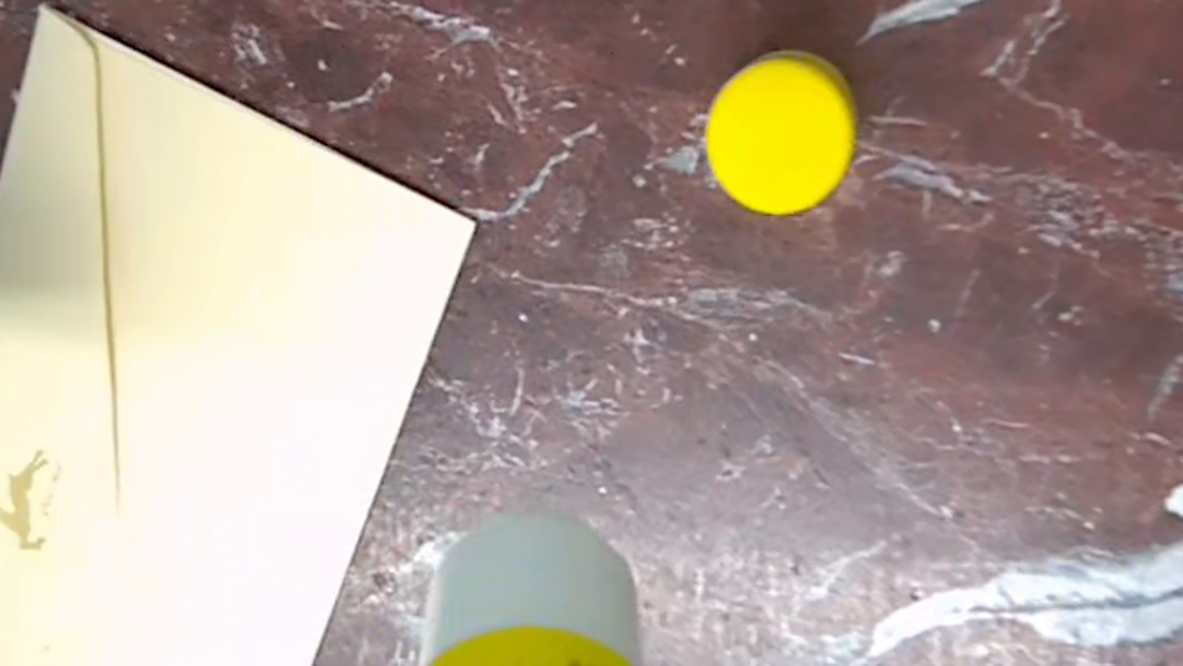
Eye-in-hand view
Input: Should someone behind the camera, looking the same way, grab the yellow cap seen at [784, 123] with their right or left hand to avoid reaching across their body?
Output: right
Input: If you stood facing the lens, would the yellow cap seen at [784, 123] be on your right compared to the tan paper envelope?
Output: no
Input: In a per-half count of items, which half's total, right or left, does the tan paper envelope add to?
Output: left
